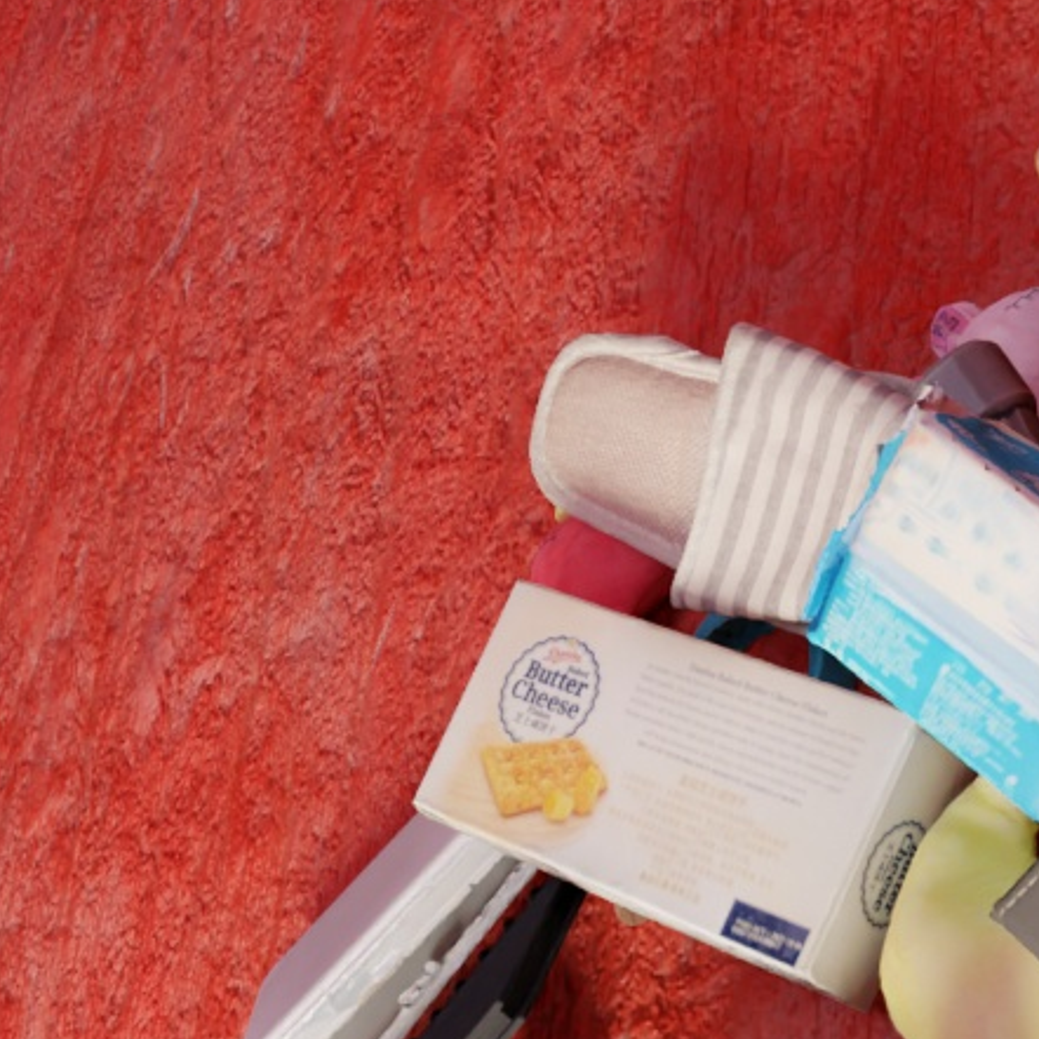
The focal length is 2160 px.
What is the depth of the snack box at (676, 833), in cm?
83.5
